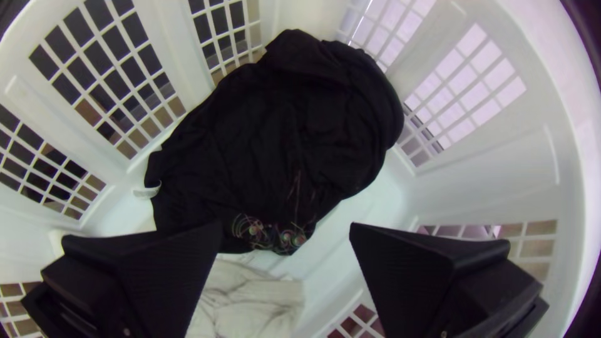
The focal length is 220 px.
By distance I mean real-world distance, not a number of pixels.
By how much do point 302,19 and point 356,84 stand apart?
11.0 cm

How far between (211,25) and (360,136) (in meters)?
0.205

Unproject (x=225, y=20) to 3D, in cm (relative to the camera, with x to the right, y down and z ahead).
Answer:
(-6.6, -16.8, 18.8)

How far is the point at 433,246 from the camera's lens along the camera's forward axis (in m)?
0.052

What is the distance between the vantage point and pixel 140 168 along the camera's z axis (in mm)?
235

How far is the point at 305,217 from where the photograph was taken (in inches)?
9.02

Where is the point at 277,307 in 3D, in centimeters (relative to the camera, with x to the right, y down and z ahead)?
(-1.0, 15.6, 21.5)

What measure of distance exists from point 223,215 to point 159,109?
152mm

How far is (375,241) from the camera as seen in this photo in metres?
0.082

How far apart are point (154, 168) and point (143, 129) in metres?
0.049

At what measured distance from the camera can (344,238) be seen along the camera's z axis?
253 millimetres

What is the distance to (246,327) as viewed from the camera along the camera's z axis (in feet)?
0.659

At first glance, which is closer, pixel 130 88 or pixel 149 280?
pixel 149 280

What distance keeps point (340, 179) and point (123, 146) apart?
0.869 feet

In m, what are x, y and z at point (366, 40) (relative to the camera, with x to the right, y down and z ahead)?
(0.094, -0.154, 0.205)

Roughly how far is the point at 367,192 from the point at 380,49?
0.181m

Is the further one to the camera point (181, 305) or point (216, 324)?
point (216, 324)

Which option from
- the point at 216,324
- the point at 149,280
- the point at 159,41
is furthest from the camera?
the point at 216,324

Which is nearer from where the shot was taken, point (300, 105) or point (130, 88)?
point (130, 88)

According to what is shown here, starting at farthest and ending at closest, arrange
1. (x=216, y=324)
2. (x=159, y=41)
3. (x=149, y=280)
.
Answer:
(x=216, y=324), (x=159, y=41), (x=149, y=280)

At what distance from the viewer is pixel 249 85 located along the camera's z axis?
0.244m

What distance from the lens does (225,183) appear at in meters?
0.228

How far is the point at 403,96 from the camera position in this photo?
218 mm
